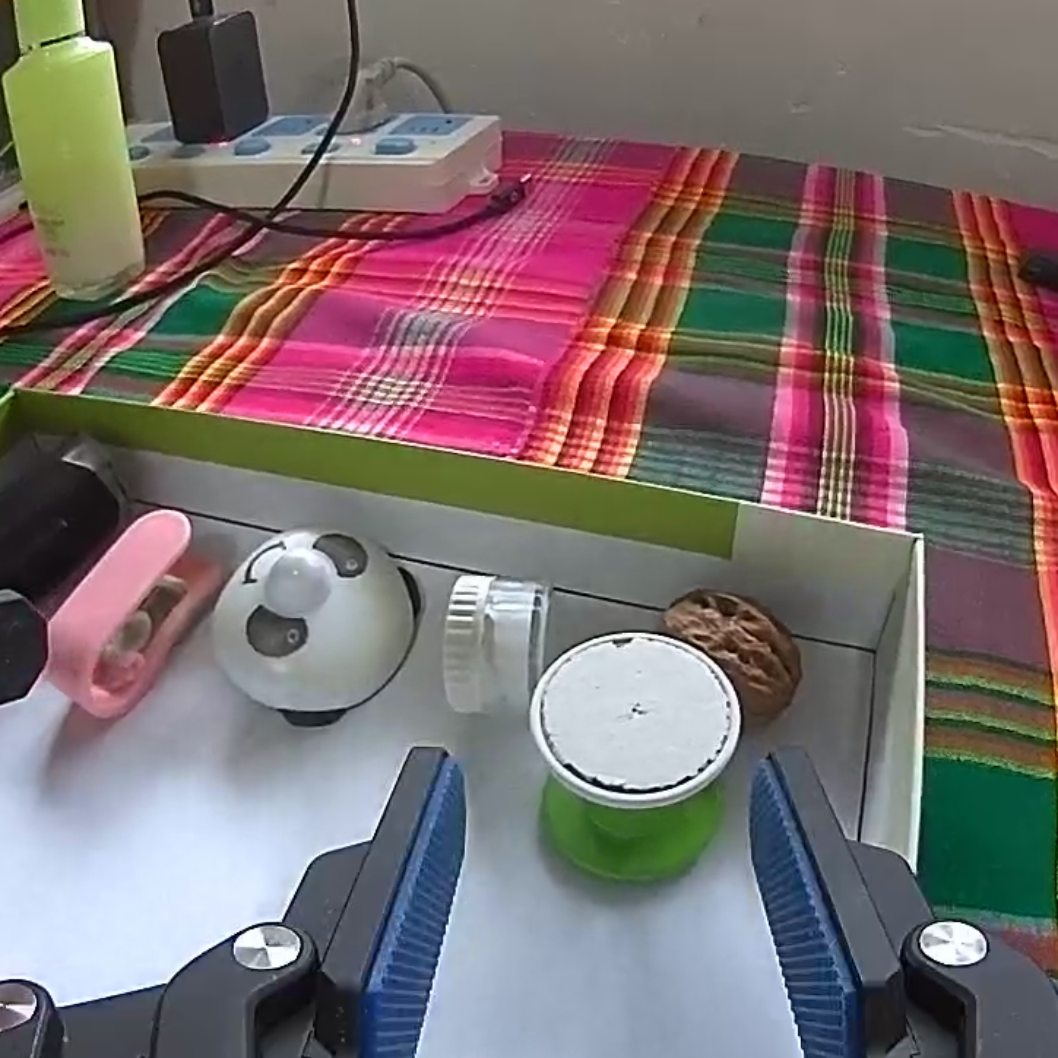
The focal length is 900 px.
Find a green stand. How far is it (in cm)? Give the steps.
Location: (624, 845)
Edge pixels: (542, 828), (715, 833)
Apparent size = √((715 − 542)² + (833 − 828)²) = 173 px
True size ≈ 3.2 cm
Depth = focal length × true size ÷ apparent size = 900 × 3.2 ÷ 173 = 16.6 cm
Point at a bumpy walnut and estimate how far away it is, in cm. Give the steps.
Location: (722, 627)
Edge pixels: (693, 592), (788, 703)
Apparent size = √((788 − 693)² + (703 − 592)²) = 146 px
True size ≈ 2.8 cm
Depth = focal length × true size ÷ apparent size = 900 × 2.8 ÷ 146 = 17.3 cm
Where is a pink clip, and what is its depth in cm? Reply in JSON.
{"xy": [113, 633], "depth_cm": 16.8}
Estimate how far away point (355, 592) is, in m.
0.183
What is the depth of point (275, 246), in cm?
35.6
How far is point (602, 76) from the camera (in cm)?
50.3
